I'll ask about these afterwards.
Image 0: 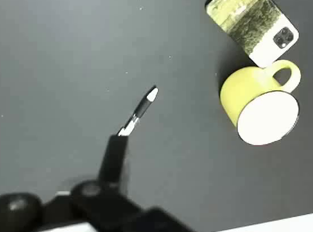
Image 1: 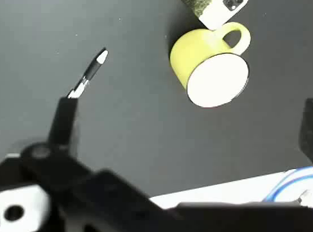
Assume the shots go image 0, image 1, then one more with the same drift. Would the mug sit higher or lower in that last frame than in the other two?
higher

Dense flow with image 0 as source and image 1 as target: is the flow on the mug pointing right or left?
left

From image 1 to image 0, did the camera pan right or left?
left

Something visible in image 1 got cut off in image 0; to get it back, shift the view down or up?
down

